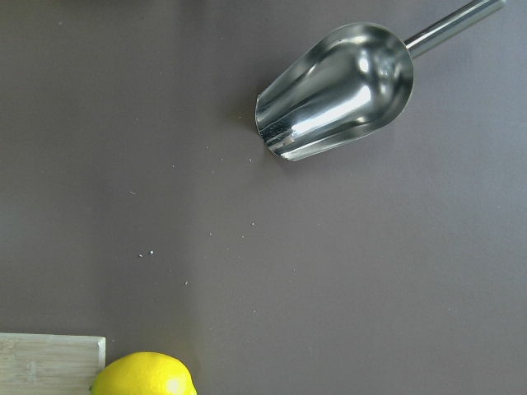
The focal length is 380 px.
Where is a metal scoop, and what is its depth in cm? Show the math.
Location: (350, 85)
Edges: (346, 25), (407, 99)
Size in the image = √((407 - 346)² + (99 - 25)²) = 96 px
Physical size ≈ 8.6 cm
Depth = focal length · physical size / size in the image = 380 · 8.6 / 96 = 34.0 cm
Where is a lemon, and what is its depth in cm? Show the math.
Location: (142, 374)
Edges: (99, 373), (189, 373)
Size in the image = 189 - 99 = 90 px
Physical size ≈ 8.0 cm
Depth = focal length · physical size / size in the image = 380 · 8.0 / 90 = 33.8 cm
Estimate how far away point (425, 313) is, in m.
0.390
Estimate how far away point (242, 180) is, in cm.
37.7
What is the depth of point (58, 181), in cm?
36.8
